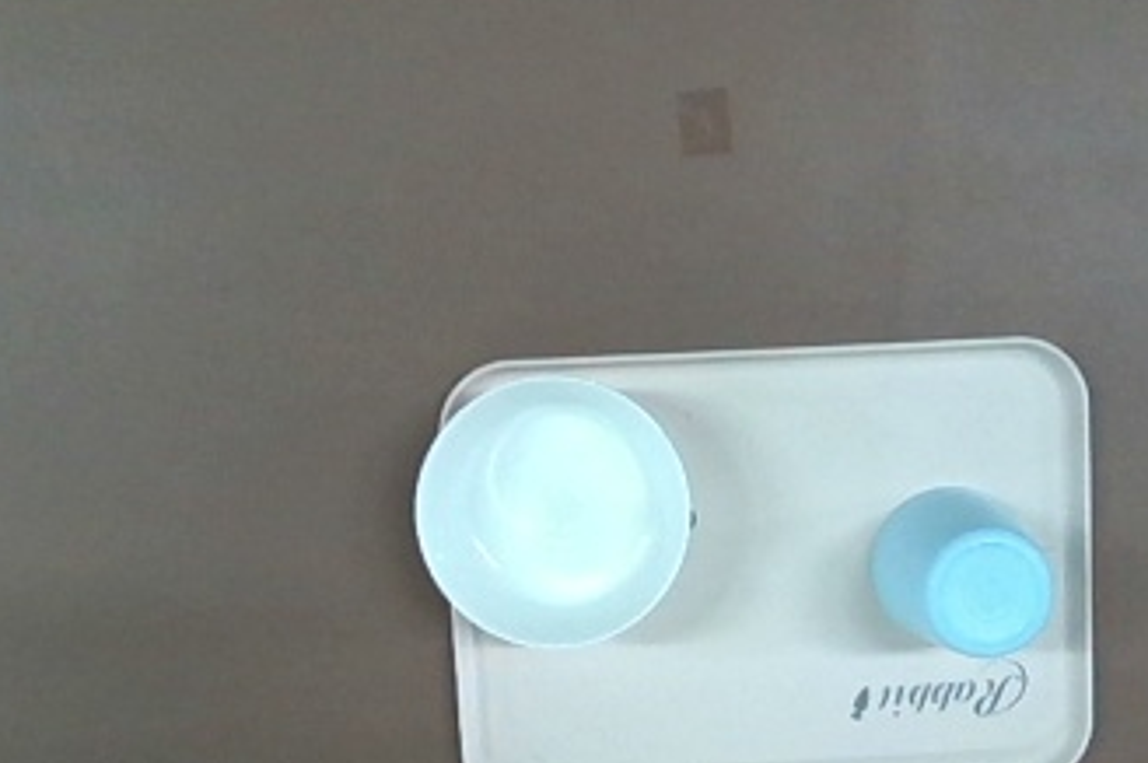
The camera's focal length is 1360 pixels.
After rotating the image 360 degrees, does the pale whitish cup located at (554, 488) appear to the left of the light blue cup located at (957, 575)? Yes
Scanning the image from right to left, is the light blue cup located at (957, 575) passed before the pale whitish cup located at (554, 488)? Yes
